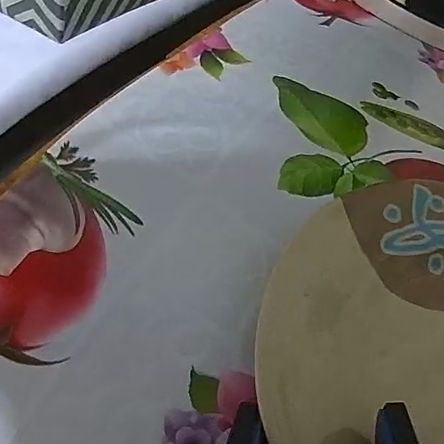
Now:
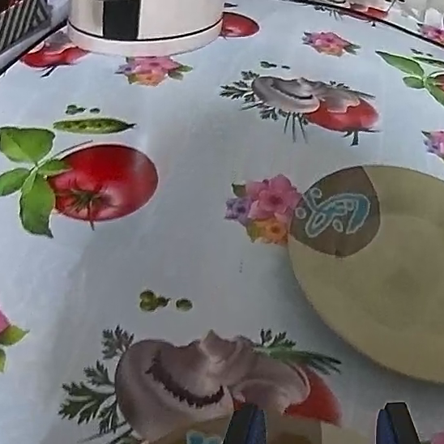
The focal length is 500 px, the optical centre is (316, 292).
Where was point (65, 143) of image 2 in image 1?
[384, 139]
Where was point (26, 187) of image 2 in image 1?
[341, 192]
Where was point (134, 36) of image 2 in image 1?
[443, 22]
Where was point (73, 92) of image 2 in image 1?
[372, 65]
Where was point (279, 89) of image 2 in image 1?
out of view
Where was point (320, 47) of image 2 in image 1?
out of view
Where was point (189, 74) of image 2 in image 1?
out of view
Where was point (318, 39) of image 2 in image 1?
out of view
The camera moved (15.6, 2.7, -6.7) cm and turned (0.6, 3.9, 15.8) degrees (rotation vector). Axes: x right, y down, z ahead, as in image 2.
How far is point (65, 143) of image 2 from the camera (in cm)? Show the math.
In image 1: (384, 139)
Lens distortion: too large to triangulate
Depth by eye ≈ 27.9 cm
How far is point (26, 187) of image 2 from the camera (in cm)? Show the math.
In image 1: (341, 192)
Lens distortion: too large to triangulate
Depth by eye ≈ 25.1 cm
